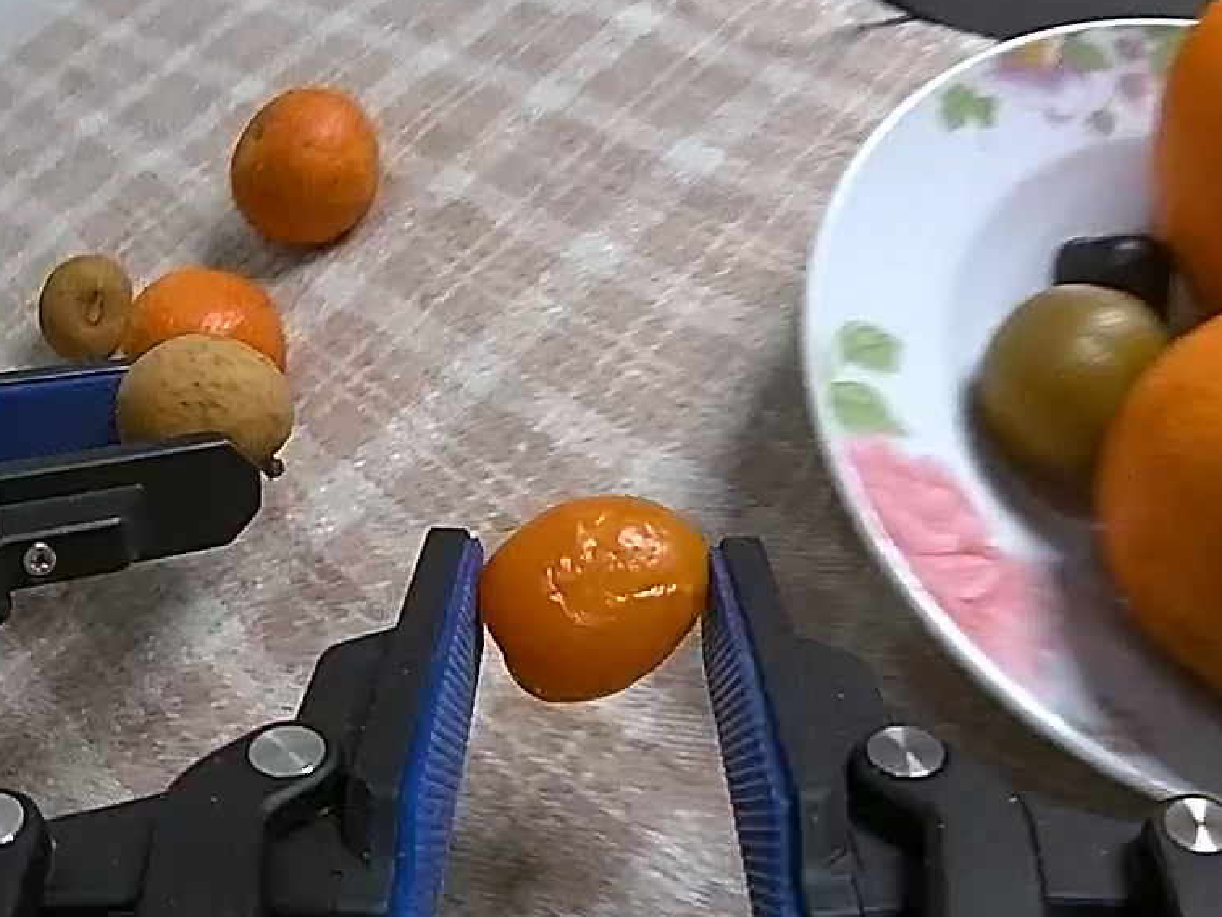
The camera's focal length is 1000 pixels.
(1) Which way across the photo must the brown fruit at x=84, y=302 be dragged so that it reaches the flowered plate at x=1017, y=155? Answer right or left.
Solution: right
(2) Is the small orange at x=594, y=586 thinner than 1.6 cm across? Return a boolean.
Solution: False
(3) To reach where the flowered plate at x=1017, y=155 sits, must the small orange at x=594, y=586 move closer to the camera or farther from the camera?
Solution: farther
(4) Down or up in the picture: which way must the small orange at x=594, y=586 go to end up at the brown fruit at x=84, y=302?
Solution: up
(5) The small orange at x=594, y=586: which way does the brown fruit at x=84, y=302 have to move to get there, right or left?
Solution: right
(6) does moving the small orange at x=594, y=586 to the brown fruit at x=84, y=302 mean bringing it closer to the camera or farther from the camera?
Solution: farther
